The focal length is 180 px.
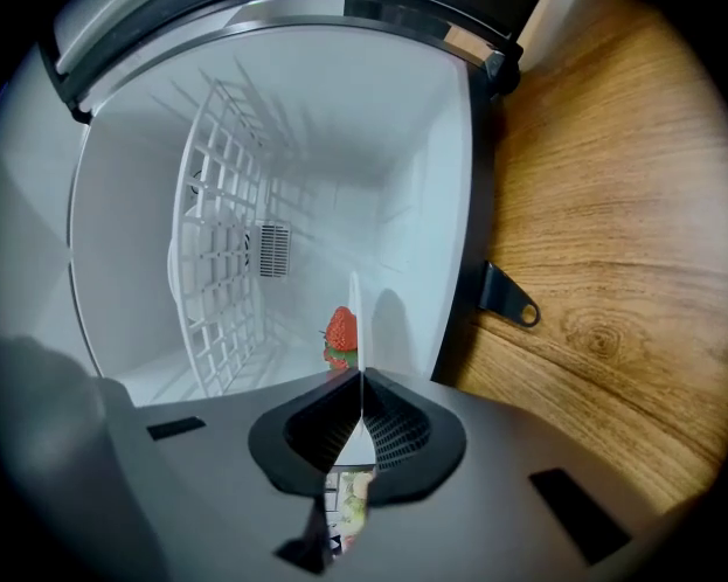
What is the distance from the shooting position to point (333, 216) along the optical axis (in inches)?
10.92

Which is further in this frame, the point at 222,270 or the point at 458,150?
the point at 222,270

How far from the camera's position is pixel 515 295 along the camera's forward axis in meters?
0.09

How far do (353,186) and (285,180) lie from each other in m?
0.12

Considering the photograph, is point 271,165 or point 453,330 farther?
point 271,165

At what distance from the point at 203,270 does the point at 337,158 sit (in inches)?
9.64

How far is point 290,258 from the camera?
0.936ft

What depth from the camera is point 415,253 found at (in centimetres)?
14.7

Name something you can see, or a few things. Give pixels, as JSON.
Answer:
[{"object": "strawberry", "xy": [340, 331]}]

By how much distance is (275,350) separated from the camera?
0.30m

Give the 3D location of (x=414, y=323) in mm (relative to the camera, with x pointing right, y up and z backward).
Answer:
(41, -27, -143)

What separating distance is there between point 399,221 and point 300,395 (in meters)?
0.18

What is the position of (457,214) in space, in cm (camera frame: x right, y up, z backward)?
(5.9, 4.8, -9.8)

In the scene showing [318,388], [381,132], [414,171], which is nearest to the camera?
[318,388]

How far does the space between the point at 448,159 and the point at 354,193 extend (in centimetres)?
20.0

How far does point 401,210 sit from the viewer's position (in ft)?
0.60

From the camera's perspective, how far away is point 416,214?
146 mm

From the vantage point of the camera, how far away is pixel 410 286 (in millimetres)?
154
